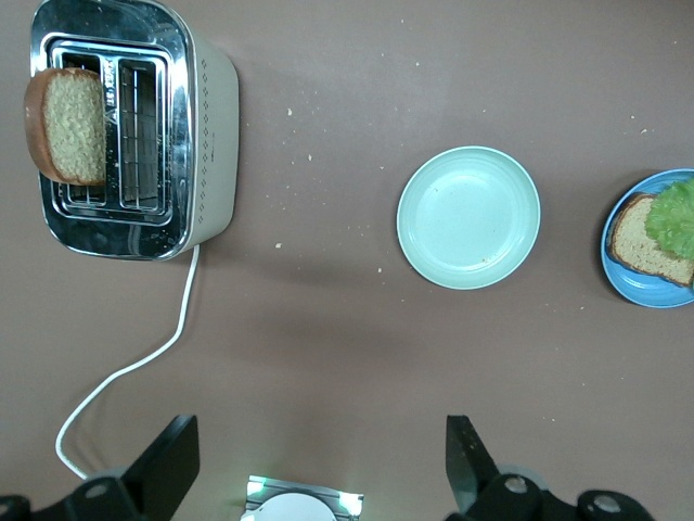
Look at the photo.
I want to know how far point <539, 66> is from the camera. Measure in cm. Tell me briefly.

55.1 cm, roughly.

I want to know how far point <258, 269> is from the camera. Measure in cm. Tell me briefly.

61.6 cm, roughly.

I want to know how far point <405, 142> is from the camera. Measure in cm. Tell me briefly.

57.4 cm, roughly.

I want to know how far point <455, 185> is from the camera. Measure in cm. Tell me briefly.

57.9 cm, roughly.

